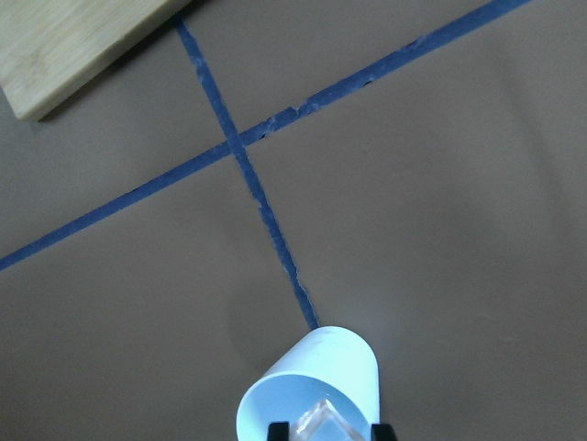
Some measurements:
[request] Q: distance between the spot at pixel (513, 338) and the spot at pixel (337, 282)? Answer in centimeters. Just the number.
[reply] 11.3
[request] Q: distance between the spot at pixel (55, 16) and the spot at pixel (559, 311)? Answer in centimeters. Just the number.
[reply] 38.8
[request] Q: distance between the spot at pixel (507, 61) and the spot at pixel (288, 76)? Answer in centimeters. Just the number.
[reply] 12.8
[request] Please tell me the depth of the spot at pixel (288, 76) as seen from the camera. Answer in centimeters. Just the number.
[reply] 27.4
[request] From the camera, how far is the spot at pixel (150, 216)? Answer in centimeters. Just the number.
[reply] 32.6
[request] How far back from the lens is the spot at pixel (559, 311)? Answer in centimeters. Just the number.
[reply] 24.8
